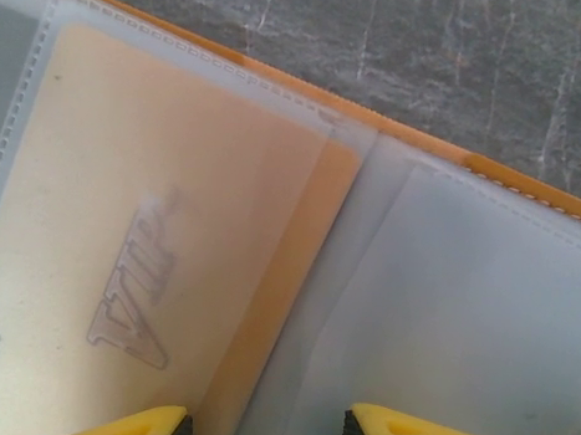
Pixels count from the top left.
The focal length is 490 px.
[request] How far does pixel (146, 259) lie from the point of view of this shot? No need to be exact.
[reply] 0.09 metres.
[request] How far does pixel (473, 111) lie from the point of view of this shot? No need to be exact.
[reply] 0.09 metres.
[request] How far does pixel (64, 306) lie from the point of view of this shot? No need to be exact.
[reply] 0.09 metres.
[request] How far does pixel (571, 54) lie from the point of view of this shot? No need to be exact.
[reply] 0.09 metres.
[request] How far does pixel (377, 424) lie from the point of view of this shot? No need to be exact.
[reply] 0.08 metres.
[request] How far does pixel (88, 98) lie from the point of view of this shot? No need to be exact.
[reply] 0.08 metres.
